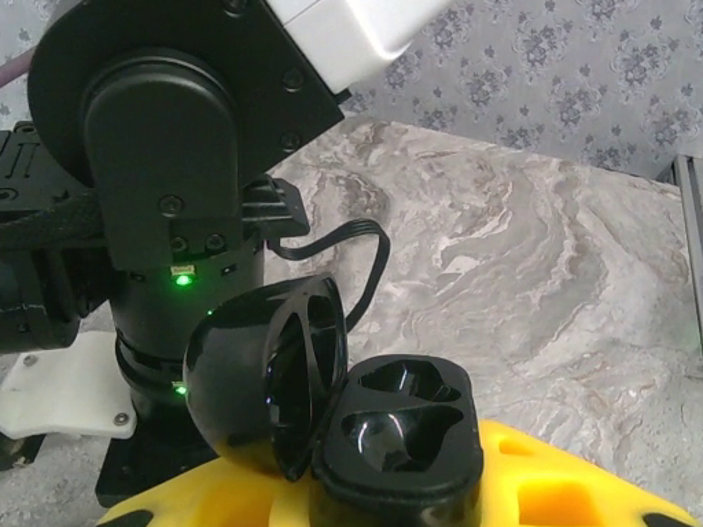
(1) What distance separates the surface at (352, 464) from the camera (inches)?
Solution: 2.4 inches
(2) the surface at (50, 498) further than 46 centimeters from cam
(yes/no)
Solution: No
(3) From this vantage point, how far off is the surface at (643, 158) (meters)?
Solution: 0.654 meters
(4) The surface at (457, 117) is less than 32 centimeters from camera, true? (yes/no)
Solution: No
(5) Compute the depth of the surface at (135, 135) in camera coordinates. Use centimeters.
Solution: 12.6 centimeters
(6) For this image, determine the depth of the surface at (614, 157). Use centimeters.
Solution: 66.8 centimeters
